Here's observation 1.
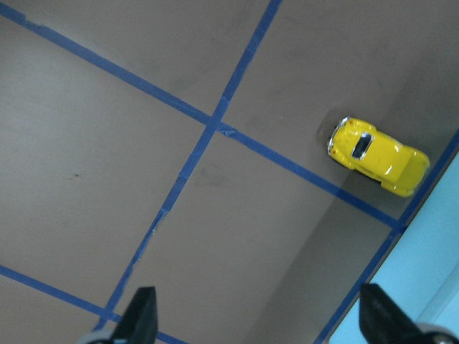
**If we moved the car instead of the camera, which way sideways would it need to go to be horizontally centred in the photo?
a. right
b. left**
b.

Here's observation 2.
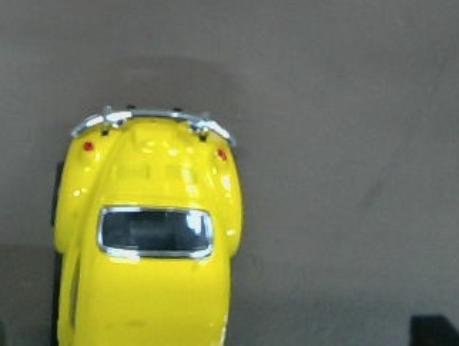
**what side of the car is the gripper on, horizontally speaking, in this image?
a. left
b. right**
b.

